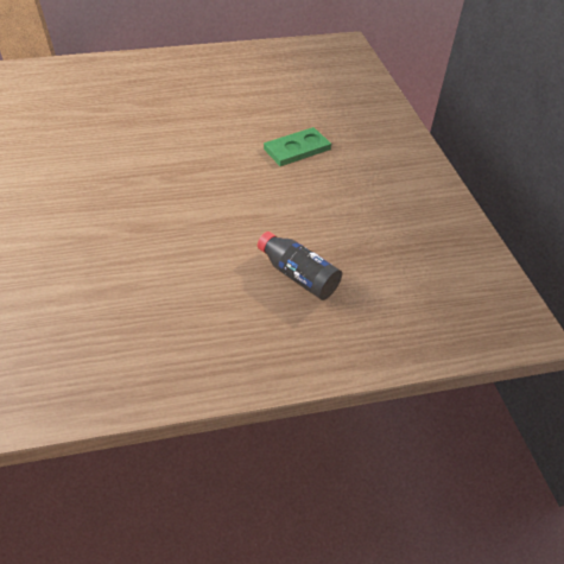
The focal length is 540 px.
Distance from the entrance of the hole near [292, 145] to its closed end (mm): 6
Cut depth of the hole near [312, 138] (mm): 6
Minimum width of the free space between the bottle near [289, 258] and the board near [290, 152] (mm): 198
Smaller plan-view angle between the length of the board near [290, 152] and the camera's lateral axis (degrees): 30
